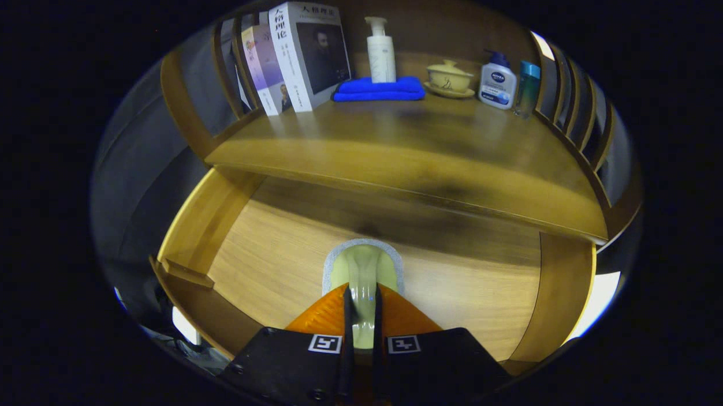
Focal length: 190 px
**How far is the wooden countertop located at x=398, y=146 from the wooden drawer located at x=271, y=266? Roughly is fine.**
22 cm.

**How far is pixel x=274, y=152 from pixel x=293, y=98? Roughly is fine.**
13 cm.

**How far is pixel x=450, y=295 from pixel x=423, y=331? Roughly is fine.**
13 cm.

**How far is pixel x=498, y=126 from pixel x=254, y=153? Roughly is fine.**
29 cm.

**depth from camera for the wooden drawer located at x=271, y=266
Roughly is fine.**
22 cm.

